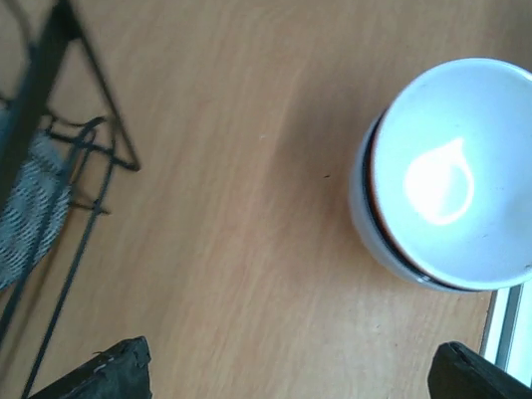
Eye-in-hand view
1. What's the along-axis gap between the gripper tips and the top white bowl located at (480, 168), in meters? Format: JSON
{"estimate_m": 0.159}
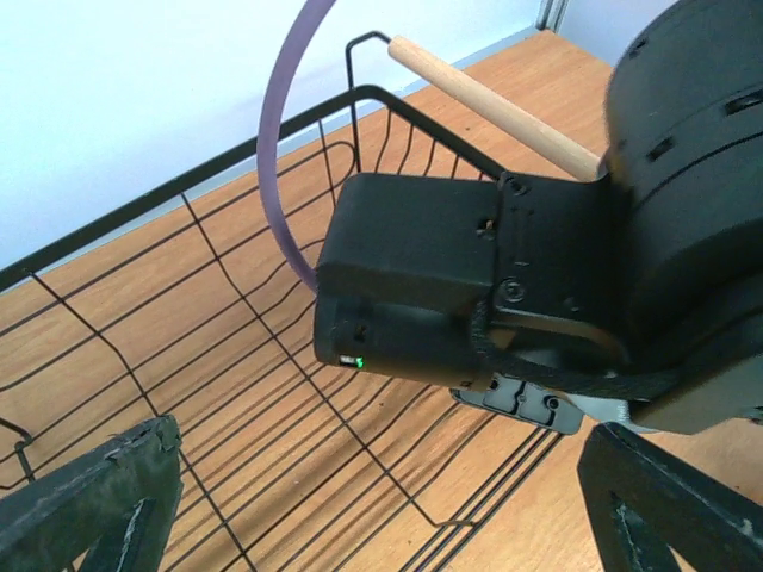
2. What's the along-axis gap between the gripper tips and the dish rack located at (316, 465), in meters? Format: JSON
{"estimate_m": 0.209}
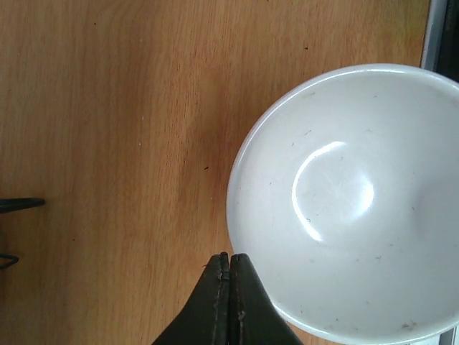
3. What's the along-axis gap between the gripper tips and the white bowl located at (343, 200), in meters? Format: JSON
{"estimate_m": 0.071}
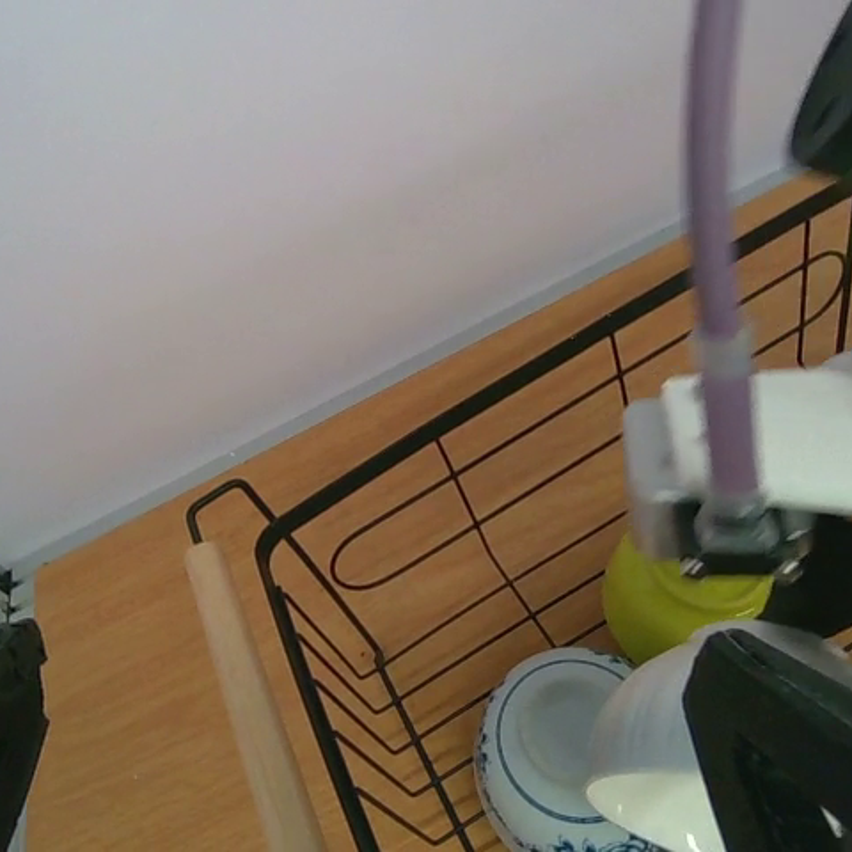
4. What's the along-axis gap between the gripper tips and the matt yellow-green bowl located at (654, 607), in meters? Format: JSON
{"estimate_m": 0.214}
